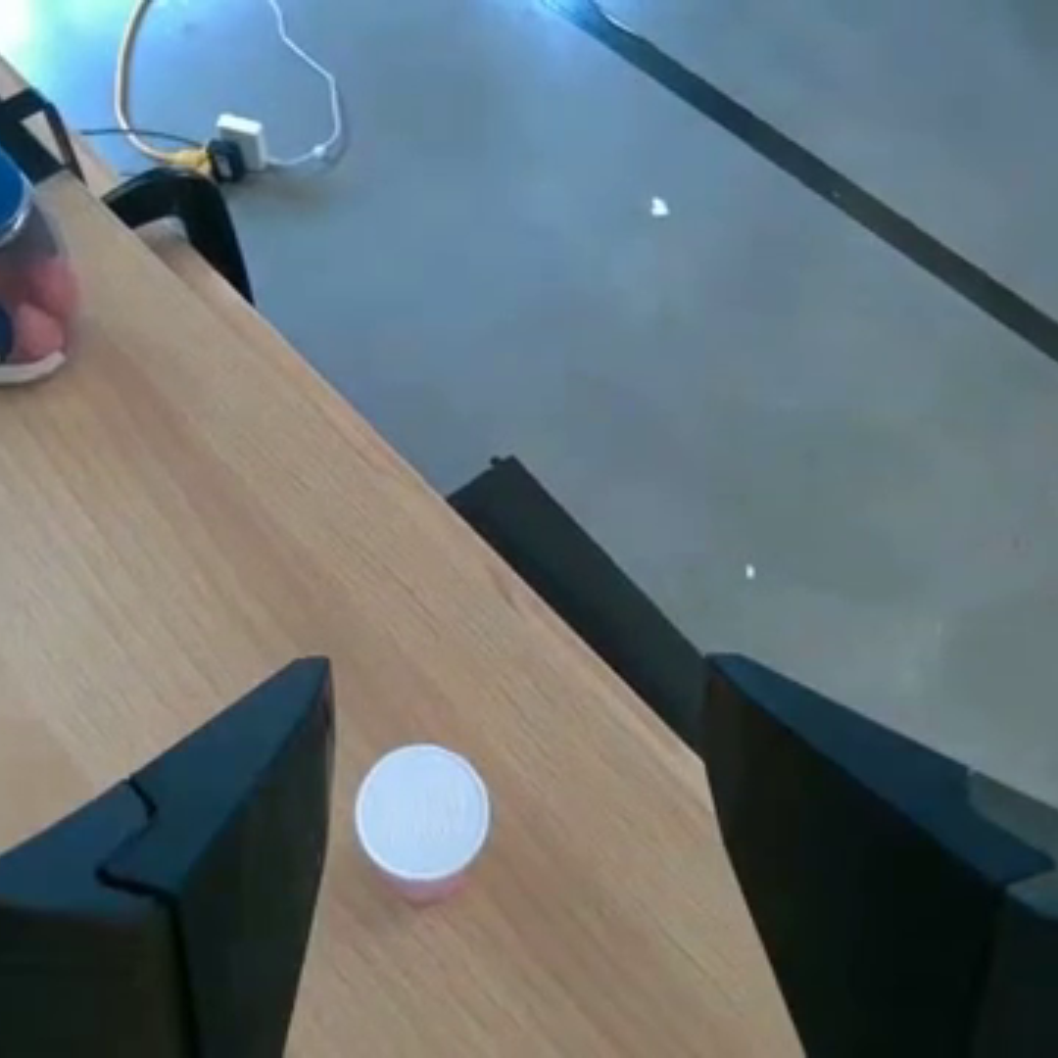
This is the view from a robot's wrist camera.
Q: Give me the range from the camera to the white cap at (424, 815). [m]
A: 0.185 m.
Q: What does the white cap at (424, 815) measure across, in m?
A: 0.027 m.
